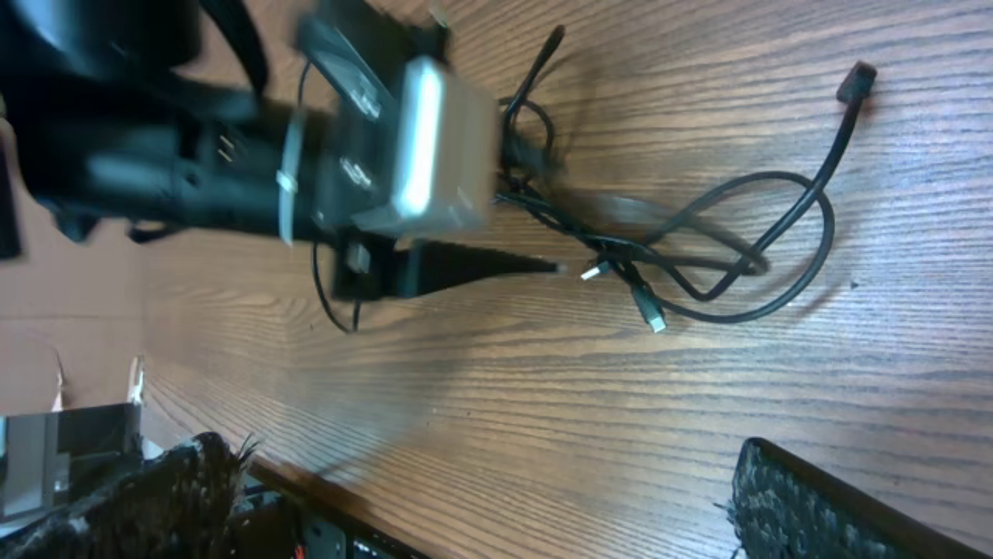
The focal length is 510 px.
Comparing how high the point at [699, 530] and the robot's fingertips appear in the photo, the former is lower.
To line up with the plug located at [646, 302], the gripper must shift right.
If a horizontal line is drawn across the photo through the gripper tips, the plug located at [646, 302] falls above it.
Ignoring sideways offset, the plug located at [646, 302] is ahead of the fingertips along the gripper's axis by 191 millimetres.
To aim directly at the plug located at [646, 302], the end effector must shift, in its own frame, down.
